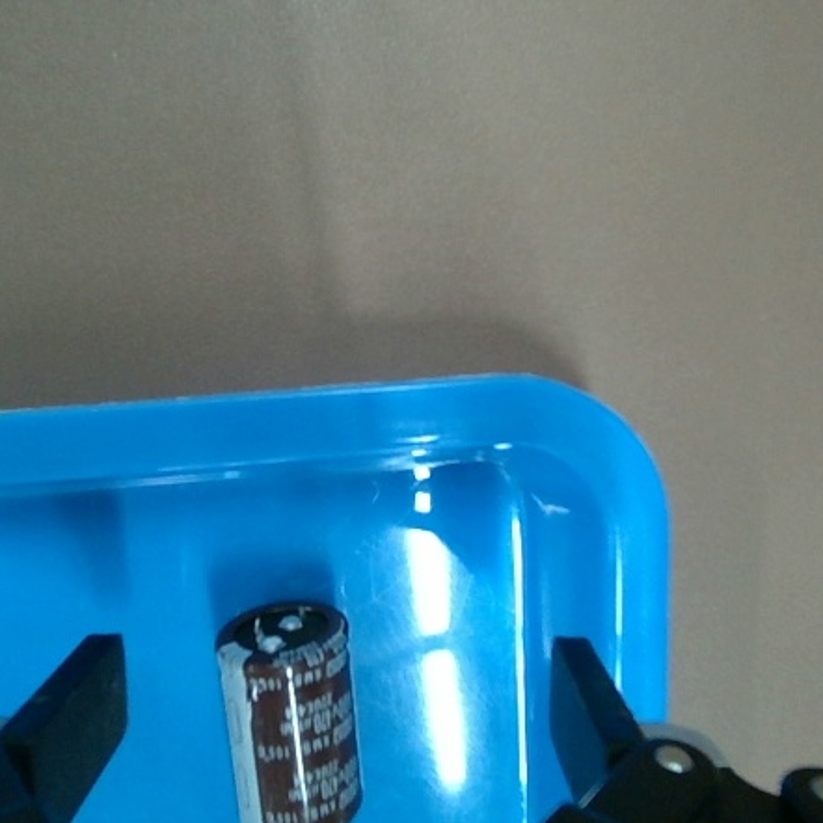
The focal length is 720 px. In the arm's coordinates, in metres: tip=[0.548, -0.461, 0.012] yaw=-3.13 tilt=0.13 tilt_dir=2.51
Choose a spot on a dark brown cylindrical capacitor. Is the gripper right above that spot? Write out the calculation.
Dark brown cylindrical capacitor: at (289, 730)
Spot straight below the gripper: (338, 677)
Gap right in the image ≈ -0.011 m
Gap up in the image ≈ -0.005 m
Image right, in the arm's axes = (cos(yaw), sin(yaw)) = (cos(-3.13), sin(-3.13)) = (-1.000, -0.012)
Image up, in the arm's axes = (-sin(yaw), cos(yaw)) = (0.012, -1.000)
Move = gap right × image right + gap up × image up = -0.011 × (-1.000, -0.012) + (-0.005) × (0.012, -1.000) = (0.011, 0.005) m
New position = tip + move = (0.548, -0.461) + (0.011, 0.005) = (0.559, -0.456) m
Distance to move = √(0.011² + 0.005²) = 0.012 m
Lined up (within 0.02 m)? 0.012 < 0.02, so yes
